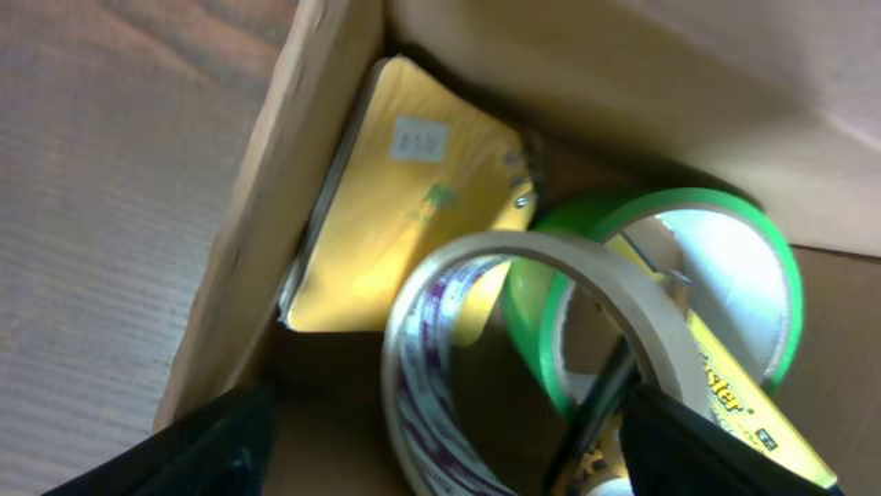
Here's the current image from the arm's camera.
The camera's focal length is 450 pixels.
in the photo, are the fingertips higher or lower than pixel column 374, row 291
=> In the photo, the fingertips appear lower than pixel column 374, row 291.
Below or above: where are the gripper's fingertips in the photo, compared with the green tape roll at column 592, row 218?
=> The gripper's fingertips appear below the green tape roll at column 592, row 218 in the photo.
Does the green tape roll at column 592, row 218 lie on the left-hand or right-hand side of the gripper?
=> Right!
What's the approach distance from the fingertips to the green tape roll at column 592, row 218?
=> I'd say 6.0cm.
